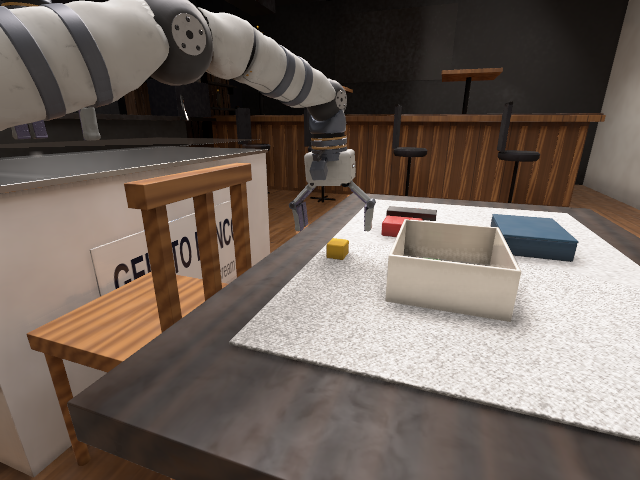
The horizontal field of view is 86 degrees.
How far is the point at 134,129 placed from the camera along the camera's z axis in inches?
150.04

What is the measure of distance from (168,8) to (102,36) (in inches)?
2.97

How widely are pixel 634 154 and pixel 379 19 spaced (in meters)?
4.631

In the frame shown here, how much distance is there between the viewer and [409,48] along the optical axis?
632.2 cm

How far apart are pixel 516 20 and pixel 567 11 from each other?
0.720 m

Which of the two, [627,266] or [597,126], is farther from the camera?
[597,126]

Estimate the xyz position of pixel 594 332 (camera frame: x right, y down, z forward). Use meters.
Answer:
(0.353, 0.119, 0.439)

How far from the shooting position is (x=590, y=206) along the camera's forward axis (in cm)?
449.5

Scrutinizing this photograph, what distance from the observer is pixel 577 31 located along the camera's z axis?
550.9 centimetres

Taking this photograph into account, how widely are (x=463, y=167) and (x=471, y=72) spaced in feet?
3.790

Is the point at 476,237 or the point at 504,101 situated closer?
the point at 476,237

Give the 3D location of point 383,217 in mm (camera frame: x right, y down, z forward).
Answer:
(182, -65, 980)

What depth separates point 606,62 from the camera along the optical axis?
18.065ft

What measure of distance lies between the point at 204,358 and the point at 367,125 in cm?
480.3

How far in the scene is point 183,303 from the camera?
1.063m

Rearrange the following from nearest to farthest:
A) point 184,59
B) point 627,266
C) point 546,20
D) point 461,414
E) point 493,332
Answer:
1. point 461,414
2. point 184,59
3. point 493,332
4. point 627,266
5. point 546,20

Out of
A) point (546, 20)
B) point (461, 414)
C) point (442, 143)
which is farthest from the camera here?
point (546, 20)

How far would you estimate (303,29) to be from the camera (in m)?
6.867

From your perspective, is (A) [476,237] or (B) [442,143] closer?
(A) [476,237]

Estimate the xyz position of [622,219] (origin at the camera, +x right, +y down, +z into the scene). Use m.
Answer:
(3.433, -0.233, 3.879)

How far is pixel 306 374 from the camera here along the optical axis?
1.226 ft

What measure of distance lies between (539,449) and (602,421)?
0.073m

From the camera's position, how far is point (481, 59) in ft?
19.826
